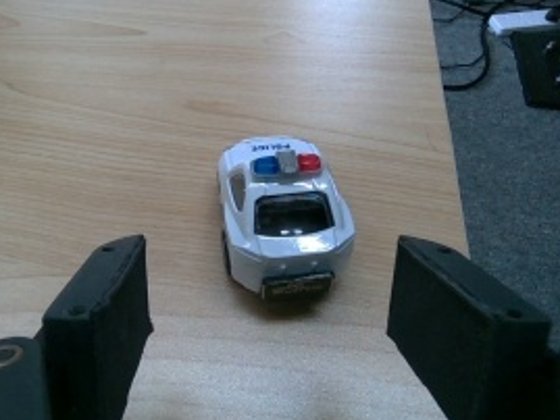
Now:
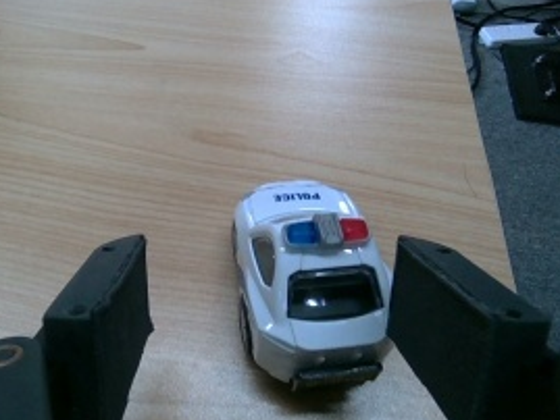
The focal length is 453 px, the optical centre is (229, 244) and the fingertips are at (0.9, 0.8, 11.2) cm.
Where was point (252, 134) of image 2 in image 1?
[239, 102]
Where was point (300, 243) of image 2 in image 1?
[264, 173]
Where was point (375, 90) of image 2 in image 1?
[350, 63]
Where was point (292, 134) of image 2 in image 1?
[274, 101]
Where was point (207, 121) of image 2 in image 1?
[199, 93]
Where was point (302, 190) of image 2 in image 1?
[276, 142]
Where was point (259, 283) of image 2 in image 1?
[233, 211]
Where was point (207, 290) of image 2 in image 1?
[196, 228]
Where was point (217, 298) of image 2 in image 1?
[205, 234]
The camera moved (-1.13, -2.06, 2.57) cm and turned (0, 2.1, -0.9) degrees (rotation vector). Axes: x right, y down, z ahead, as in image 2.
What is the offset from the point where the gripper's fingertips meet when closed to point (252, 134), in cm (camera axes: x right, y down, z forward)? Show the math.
Same point in image 1: (239, 102)
Lens distortion: small
Without the rotation = (239, 102) rotated by (0, -2.1, 0.9) degrees = (225, 102)
Parallax in y = 102 - 134 = -32 px
Pixels from centre = 102 - 244 = -142 px
Depth = (focal length * move down - pixels from centre * move ahead) / parallax = (453 * (-2.06) - (-142) * 2.57) / (-32) = (-933.18 - (-364.94)) / (-32) = -568.24 / (-32) = 17.8 cm
Right of the camera = (x - centre x) * depth / focal length = (252 - 229) * 17.8 / 453 = 0.9 cm
Down from the camera = (y - centre y) * depth / focal length = (134 - 244) * 17.8 / 453 = -4.3 cm
From the fingertips = (right, down, depth) - fingertips = (0.9, -4.3, 17.8) - (0.9, 0.8, 11.2) = (0.0, -5.1, 6.6) cm
If I closed now, would that point be between the fingertips? no
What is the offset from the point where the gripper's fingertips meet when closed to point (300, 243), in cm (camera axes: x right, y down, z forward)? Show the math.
Same point in image 1: (264, 173)
Lens distortion: small
Without the rotation = (264, 173) rotated by (0, -2.1, 0.9) degrees = (248, 174)
Parallax in y = 174 - 243 = -69 px
Pixels from centre = 174 - 244 = -70 px
Depth = (focal length * move down - pixels from centre * move ahead) / parallax = (453 * (-2.06) - (-70) * 2.57) / (-69) = (-933.18 - (-179.9)) / (-69) = -753.28 / (-69) = 10.9 cm
Right of the camera = (x - centre x) * depth / focal length = (300 - 229) * 10.9 / 453 = 1.7 cm
Down from the camera = (y - centre y) * depth / focal length = (243 - 244) * 10.9 / 453 = 0.0 cm
From the fingertips = (right, down, depth) - fingertips = (1.7, 0.0, 10.9) - (0.9, 0.8, 11.2) = (0.8, -0.8, -0.3) cm
If I closed now, would that point be between the fingertips? yes
